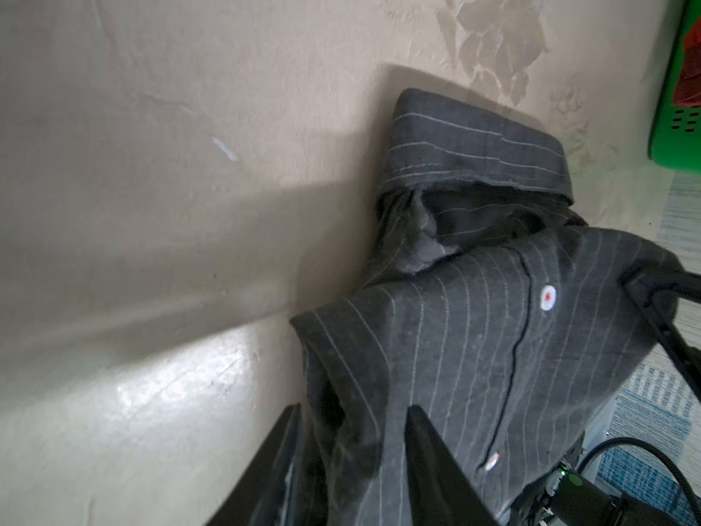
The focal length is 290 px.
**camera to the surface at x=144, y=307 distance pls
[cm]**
9.8 centimeters.

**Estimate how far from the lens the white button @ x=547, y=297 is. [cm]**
15.1 centimeters.

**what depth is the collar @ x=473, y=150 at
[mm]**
137 millimeters.

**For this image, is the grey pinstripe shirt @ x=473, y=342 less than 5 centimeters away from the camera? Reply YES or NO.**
NO.

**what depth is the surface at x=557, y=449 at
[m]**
0.186 meters.

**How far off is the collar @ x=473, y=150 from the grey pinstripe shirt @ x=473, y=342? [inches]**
3.2 inches.

